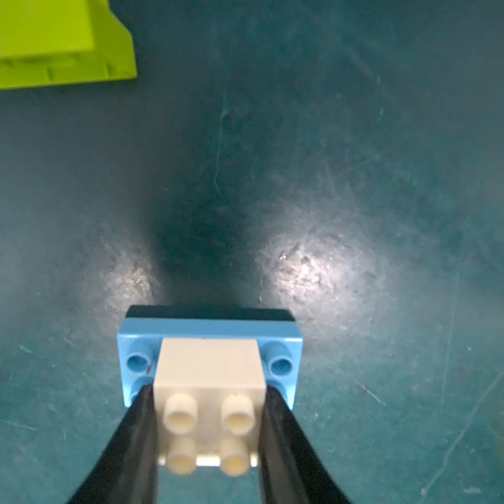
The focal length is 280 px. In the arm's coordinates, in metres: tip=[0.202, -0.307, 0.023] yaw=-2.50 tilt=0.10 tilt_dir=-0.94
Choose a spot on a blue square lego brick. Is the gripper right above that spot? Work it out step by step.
Blue square lego brick: pixel (140, 334)
Going straight down, the gripper lands at: (210, 404)
Offset right in the picture ≈ -0.023 m
Offset up in the picture ≈ 0.023 m
Picture right, in the arm's axes = (cos(yaw), sin(yaw)) = (cos(-2.50), sin(-2.50)) = (-0.801, -0.598)
Picture up, in the arm's axes = (-sin(yaw), cos(yaw)) = (0.598, -0.801)
Move = offset right × picture right + offset up × picture up = -0.023 × (-0.801, -0.598) + 0.023 × (0.598, -0.801) = (0.032, -0.005) m
New position = tip + move = (0.202, -0.307) + (0.032, -0.005) = (0.234, -0.312) m
Length of the move = √(0.032² + (-0.005)²) = 0.032 m
Lined up (within 0.02 m)? 0.032 ≥ 0.02, so no
